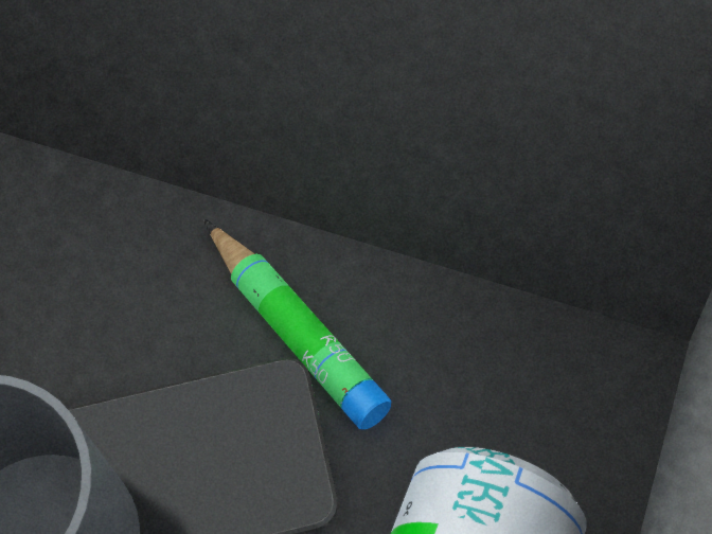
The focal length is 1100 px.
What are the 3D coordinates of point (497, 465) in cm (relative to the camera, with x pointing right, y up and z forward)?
(5.2, -7.3, 40.3)

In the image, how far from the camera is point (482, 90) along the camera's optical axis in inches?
16.95

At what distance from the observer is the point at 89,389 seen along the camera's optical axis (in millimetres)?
507

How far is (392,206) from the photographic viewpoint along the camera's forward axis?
1.690ft

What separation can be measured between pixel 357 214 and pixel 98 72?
0.139 meters

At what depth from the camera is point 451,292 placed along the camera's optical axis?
0.531 meters

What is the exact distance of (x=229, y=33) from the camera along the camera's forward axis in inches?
18.16

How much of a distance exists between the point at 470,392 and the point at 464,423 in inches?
0.63

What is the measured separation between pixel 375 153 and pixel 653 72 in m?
0.140

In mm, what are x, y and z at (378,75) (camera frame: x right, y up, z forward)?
(9, 78, 447)

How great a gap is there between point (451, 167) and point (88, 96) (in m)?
0.188

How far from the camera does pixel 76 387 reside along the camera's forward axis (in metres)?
0.508

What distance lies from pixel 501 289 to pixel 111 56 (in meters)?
0.213

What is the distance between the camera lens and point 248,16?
0.448 meters

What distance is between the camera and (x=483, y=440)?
48.6 cm

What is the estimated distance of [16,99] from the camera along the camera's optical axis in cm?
56.5

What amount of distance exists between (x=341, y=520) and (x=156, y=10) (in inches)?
9.09

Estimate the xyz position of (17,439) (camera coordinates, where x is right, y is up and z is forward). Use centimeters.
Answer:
(-13.2, -6.7, 43.3)
